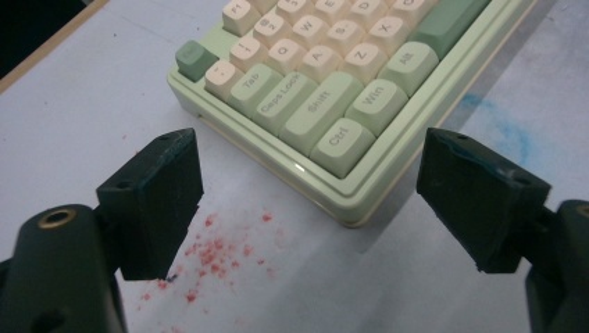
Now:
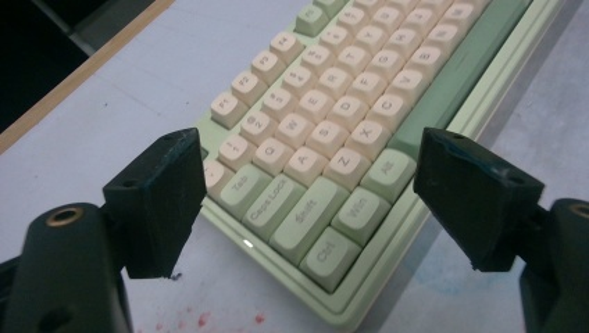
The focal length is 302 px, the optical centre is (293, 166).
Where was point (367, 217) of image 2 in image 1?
[383, 103]
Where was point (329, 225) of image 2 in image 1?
[343, 116]
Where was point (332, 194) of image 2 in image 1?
[347, 85]
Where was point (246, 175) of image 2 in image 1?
[258, 73]
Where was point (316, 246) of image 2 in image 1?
[328, 132]
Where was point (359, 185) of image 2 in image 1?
[375, 77]
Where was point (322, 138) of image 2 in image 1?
[339, 35]
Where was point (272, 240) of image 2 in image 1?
[284, 130]
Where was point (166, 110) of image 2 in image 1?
[175, 36]
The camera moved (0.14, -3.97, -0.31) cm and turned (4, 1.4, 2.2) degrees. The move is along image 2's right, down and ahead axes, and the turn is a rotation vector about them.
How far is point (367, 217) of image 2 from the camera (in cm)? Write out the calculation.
Same point in image 1: (383, 103)
Lens distortion: small
With the camera's turn undone = (383, 103) rotated by (-4, -1.4, -2.2) degrees = (372, 122)
Disparity in y = 122 - 217 = -95 px
Pixels from centre = 122 - 166 = -44 px
Depth = (focal length × move down - pixels from centre × move ahead) / disparity = (302 × (-3.97) - (-44) × (-0.31)) / (-95) = (-1198.94 - 13.64) / (-95) = -1212.58 / (-95) = 12.8 cm
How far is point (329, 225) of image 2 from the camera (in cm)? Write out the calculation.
Same point in image 1: (343, 116)
Lens distortion: small
With the camera's turn undone = (343, 116) rotated by (-4, -1.4, -2.2) degrees = (333, 136)
Disparity in y = 136 - 225 = -89 px
Pixels from centre = 136 - 166 = -30 px
Depth = (focal length × move down - pixels from centre × move ahead) / disparity = (302 × (-3.97) - (-30) × (-0.31)) / (-89) = (-1198.94 - 9.3) / (-89) = -1208.24 / (-89) = 13.6 cm
